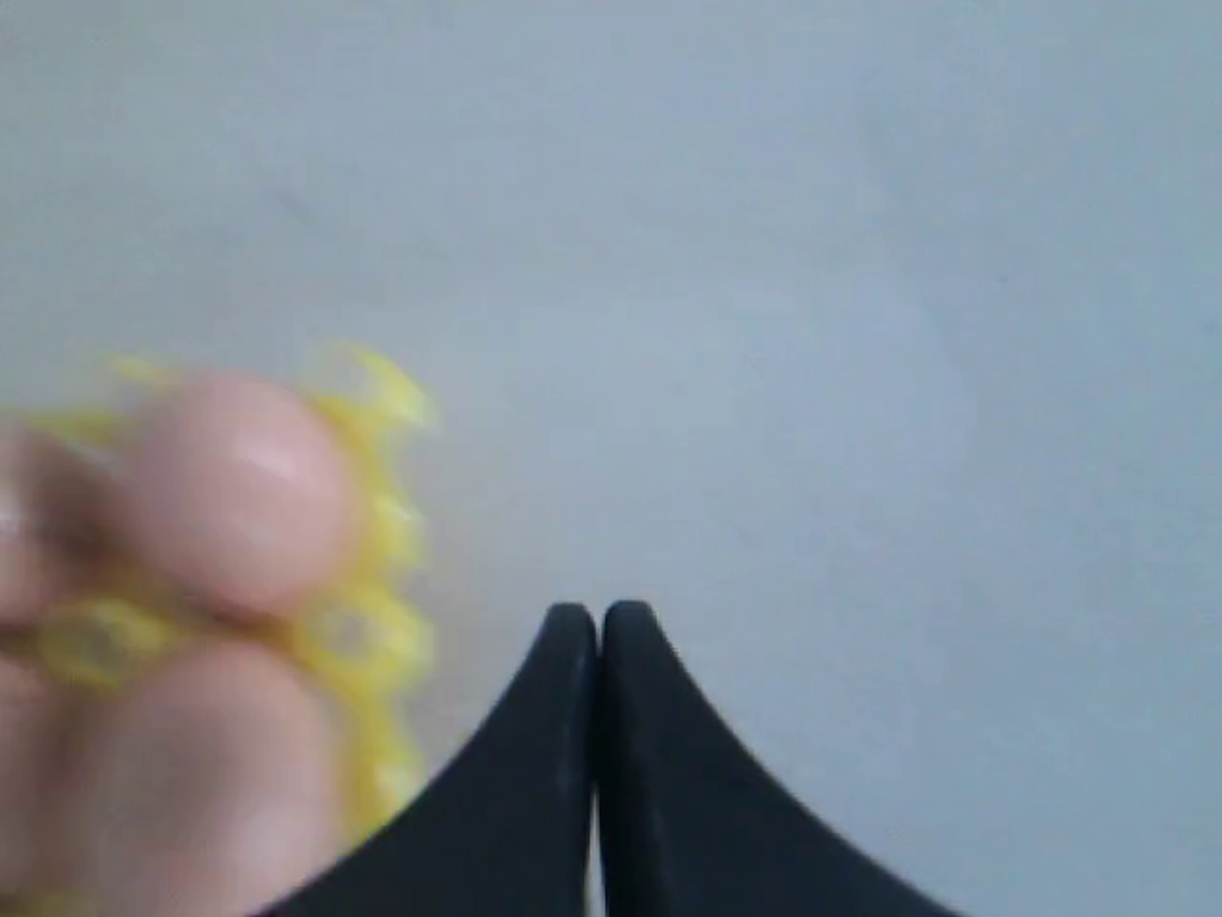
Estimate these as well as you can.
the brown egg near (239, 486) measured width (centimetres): 4.4
